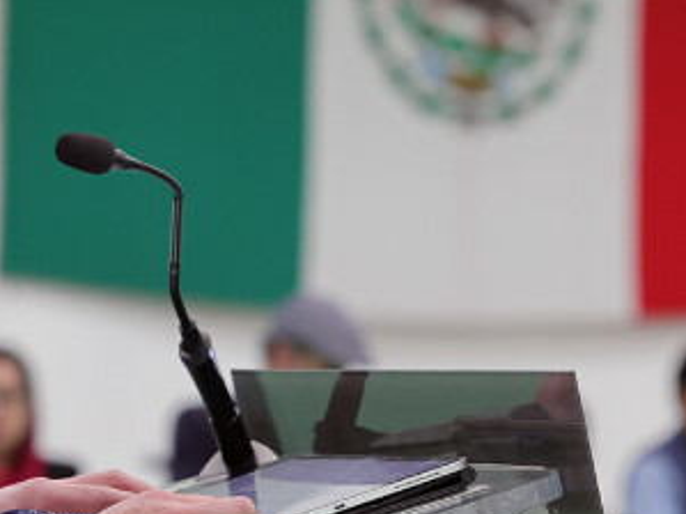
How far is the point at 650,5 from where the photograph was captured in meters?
15.8

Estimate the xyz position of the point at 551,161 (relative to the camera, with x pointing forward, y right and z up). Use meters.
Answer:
(15.76, 0.73, 0.33)

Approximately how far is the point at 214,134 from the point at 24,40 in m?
0.92

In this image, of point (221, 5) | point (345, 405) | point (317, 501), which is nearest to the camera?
point (317, 501)

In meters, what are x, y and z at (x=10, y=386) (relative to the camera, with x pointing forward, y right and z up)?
(9.57, -0.71, -0.28)

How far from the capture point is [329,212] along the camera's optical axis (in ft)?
49.4

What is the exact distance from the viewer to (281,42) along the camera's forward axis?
1475 centimetres

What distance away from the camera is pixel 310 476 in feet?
10.7

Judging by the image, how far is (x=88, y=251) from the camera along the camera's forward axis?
544 inches

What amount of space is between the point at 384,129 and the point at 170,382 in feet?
4.46

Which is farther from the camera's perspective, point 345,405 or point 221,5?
point 221,5

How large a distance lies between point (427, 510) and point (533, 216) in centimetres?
1269

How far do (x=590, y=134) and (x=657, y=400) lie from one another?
1.08 meters

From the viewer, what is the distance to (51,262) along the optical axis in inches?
542

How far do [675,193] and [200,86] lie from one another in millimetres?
2213

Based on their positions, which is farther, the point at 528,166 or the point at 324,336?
the point at 528,166

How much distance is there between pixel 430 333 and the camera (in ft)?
51.4

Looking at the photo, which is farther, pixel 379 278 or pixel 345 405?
pixel 379 278

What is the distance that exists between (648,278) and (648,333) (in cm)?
38

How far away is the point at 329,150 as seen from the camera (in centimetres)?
1511

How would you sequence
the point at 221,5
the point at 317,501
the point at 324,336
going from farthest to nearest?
the point at 221,5 > the point at 324,336 > the point at 317,501

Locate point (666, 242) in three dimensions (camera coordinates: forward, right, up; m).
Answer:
(15.71, 1.13, 0.05)

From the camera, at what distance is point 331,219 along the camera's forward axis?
15068 mm
